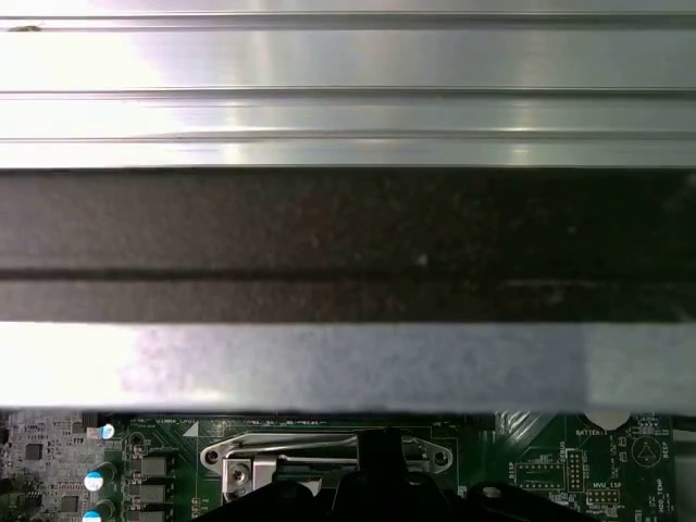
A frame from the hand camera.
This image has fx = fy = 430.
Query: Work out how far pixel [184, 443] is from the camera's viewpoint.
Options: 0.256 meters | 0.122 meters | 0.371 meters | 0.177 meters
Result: 0.177 meters
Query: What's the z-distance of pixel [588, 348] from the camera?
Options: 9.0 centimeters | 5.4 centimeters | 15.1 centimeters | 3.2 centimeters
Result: 3.2 centimeters
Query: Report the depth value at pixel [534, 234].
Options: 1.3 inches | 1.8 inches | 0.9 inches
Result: 1.3 inches
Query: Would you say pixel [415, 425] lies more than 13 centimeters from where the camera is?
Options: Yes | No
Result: Yes
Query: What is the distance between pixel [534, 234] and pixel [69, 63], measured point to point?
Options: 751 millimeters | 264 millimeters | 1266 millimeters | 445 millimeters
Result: 264 millimeters
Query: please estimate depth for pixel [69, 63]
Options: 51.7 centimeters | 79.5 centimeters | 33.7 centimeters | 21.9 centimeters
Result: 21.9 centimeters
